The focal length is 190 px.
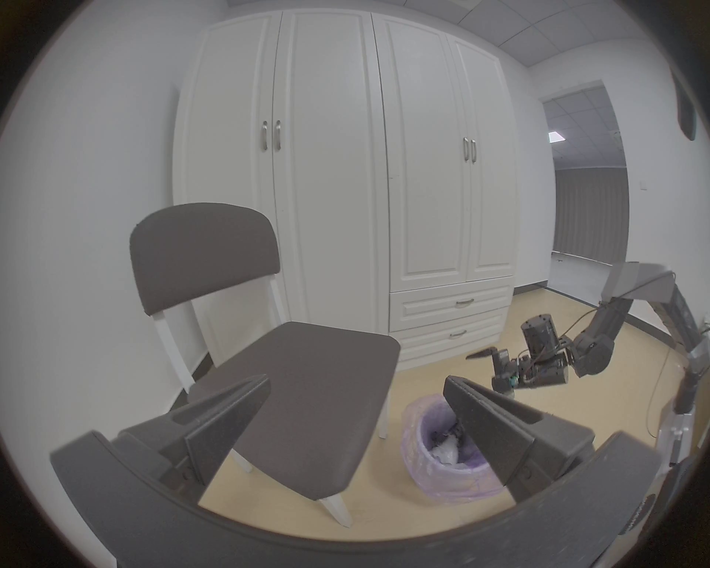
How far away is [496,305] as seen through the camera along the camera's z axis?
3.013 feet

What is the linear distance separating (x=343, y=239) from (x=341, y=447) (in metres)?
0.596

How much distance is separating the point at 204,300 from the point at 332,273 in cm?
51.0

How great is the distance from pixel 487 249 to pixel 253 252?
0.982 meters

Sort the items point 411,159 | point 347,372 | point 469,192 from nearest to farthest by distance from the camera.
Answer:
point 347,372
point 411,159
point 469,192

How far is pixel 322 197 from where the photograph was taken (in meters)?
0.610

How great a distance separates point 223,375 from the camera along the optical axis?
33.8 centimetres

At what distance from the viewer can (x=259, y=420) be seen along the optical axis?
244 millimetres

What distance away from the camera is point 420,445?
0.352 meters

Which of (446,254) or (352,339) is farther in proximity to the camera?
(446,254)

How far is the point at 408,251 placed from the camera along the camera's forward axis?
73.2cm

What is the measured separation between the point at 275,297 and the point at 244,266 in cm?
16.0

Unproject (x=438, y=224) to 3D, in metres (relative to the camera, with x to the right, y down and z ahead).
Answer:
(0.340, -0.247, 0.723)

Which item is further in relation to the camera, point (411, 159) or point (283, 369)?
point (411, 159)

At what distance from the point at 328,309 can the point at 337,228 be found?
30.5cm

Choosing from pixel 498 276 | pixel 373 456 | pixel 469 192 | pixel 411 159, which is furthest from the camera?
pixel 498 276

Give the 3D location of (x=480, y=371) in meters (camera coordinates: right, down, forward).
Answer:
(0.658, 0.450, 0.834)

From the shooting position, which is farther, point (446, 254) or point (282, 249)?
point (446, 254)

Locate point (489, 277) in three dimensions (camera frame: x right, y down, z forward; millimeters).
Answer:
(693, -42, 858)

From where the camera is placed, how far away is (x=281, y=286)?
2.195 ft

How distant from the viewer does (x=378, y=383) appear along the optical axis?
1.079 ft

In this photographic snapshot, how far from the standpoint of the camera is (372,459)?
0.499 m

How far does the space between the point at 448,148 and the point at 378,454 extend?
3.878ft
